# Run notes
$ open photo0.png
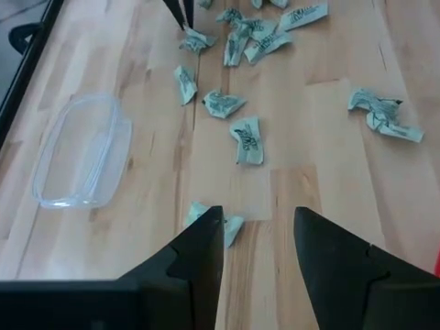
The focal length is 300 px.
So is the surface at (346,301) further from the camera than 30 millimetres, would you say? yep
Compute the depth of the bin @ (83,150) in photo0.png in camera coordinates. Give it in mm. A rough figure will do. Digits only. 418
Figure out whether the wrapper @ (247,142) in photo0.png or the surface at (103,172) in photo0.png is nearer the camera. wrapper @ (247,142) in photo0.png
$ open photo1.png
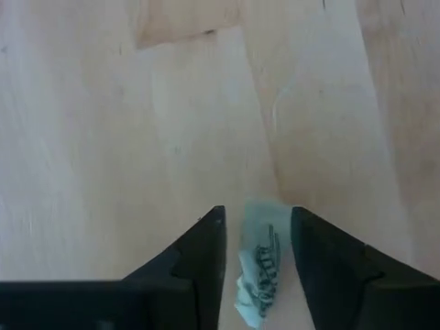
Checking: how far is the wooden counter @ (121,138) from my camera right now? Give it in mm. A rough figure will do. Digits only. 123
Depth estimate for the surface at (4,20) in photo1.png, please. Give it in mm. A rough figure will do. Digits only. 127
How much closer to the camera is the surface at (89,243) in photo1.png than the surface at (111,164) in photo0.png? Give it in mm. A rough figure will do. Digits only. 256
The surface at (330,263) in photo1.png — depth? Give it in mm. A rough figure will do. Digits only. 72
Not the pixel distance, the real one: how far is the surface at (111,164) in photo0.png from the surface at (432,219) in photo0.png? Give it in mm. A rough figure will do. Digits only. 344
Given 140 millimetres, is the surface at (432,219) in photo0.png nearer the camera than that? nope
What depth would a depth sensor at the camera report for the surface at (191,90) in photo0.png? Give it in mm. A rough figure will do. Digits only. 369
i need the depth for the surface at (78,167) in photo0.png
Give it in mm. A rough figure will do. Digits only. 405
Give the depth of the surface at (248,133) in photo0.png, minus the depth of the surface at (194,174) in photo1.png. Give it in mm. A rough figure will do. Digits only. 187
